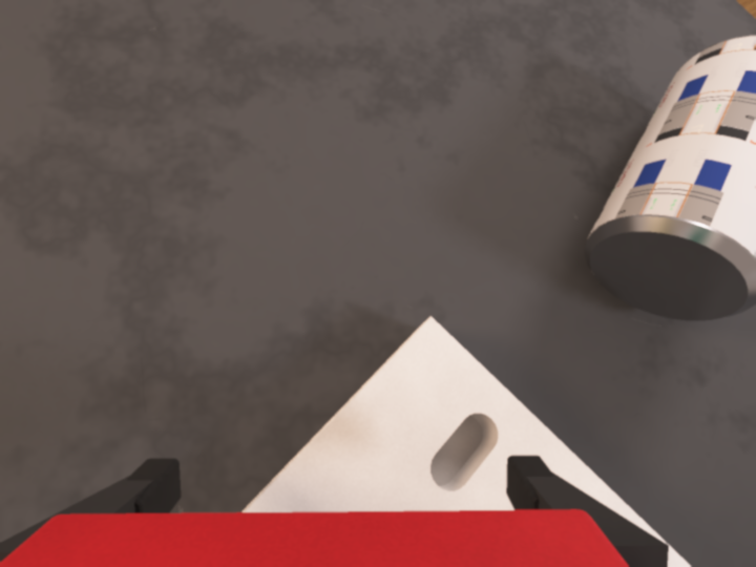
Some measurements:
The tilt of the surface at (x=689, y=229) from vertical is 41 deg.
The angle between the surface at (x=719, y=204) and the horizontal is 14 deg.
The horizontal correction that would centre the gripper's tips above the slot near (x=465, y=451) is 0.05 metres.
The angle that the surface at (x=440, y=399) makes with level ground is 0 deg.
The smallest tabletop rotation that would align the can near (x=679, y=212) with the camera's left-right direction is 57 deg.
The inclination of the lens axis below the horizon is 71 deg.
